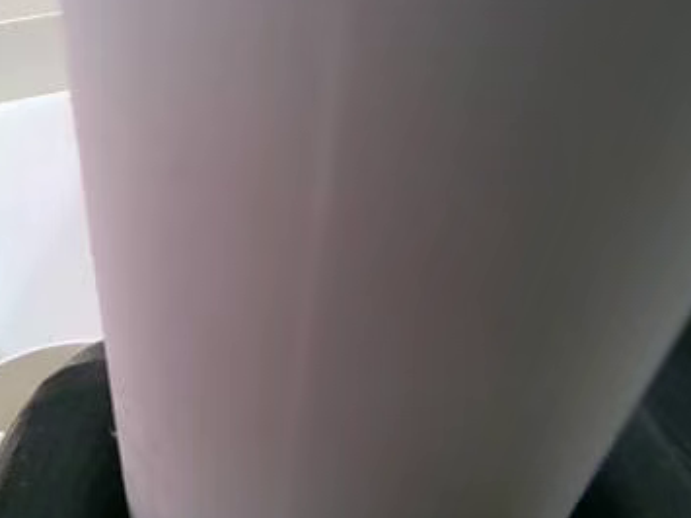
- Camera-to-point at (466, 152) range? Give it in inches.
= 1.8
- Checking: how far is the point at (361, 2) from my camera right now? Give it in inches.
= 1.6
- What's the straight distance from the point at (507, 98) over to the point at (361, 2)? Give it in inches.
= 0.4
